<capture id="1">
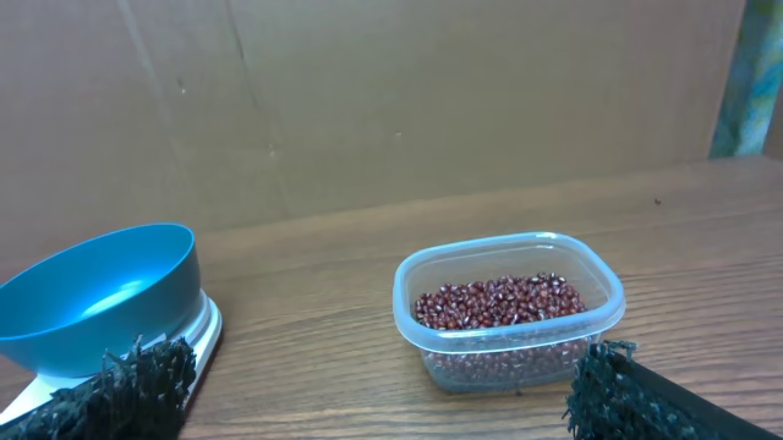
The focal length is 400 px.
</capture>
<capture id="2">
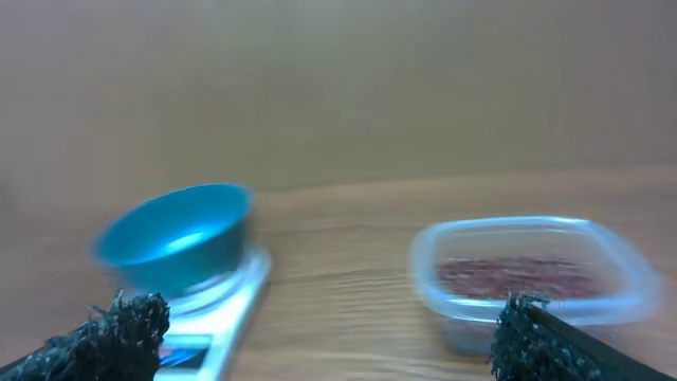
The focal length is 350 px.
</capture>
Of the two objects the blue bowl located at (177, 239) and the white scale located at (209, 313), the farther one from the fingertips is the blue bowl.
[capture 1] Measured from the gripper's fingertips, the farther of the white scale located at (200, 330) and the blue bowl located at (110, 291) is the blue bowl.
